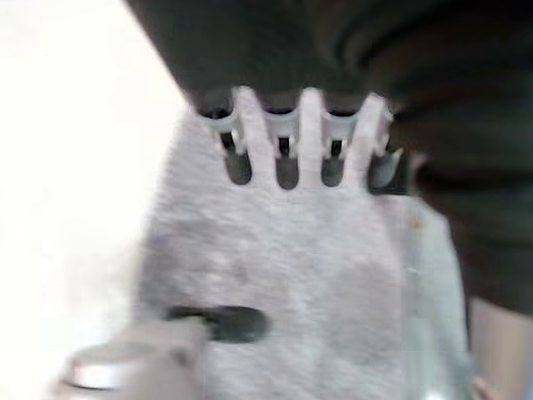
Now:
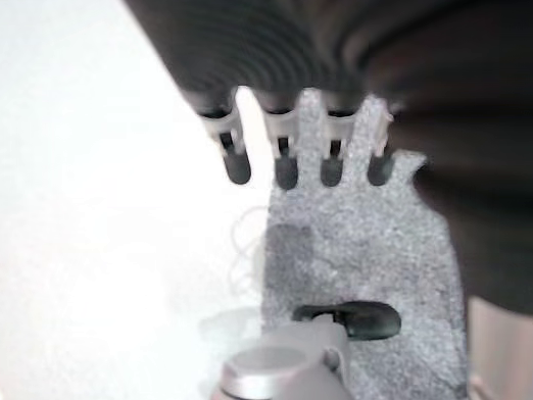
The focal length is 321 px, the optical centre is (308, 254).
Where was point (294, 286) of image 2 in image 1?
[170, 286]
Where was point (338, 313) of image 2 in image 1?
[212, 316]
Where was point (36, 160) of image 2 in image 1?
out of view
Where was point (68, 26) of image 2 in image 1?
out of view
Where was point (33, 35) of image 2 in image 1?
out of view
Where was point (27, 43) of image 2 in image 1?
out of view
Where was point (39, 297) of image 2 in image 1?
out of view
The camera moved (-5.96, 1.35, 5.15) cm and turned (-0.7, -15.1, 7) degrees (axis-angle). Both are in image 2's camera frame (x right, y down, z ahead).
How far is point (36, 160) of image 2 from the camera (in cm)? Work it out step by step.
In image 1: out of view, so can't triangulate
Depth ≈ 67.4 cm
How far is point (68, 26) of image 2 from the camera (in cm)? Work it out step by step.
In image 1: out of view, so can't triangulate
Depth ≈ 67.8 cm
